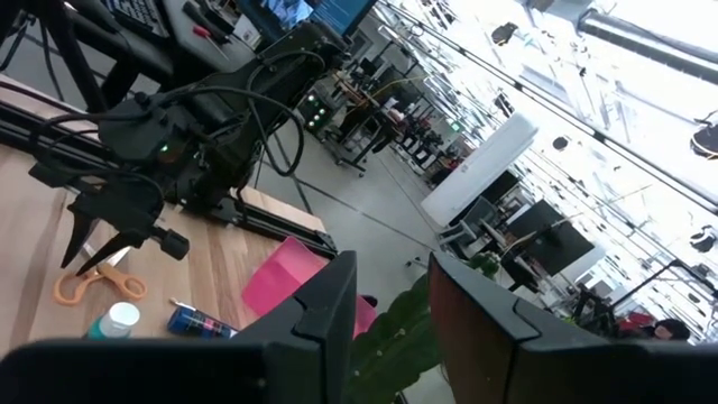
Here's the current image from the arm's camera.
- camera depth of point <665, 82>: 348.5 cm
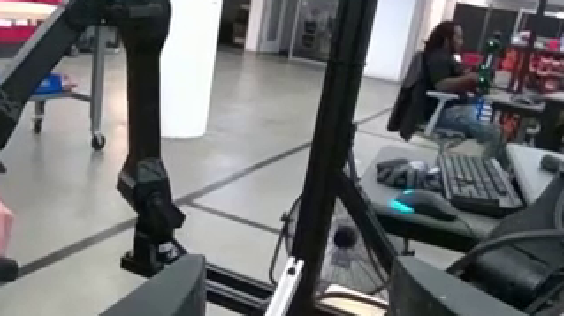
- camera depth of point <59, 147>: 450.5 cm
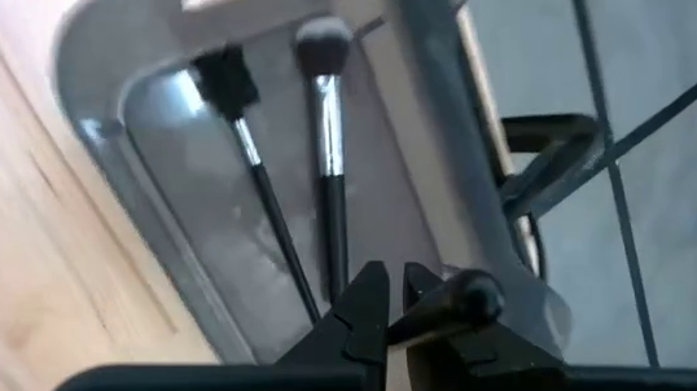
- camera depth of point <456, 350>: 6.2 cm
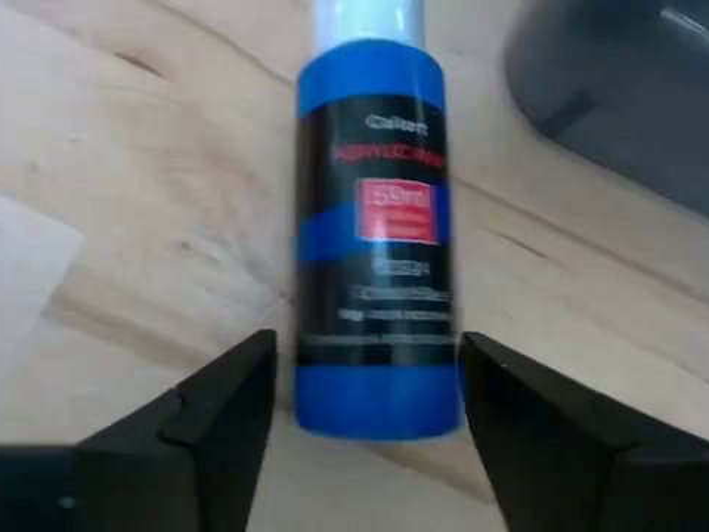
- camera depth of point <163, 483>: 4.8 cm
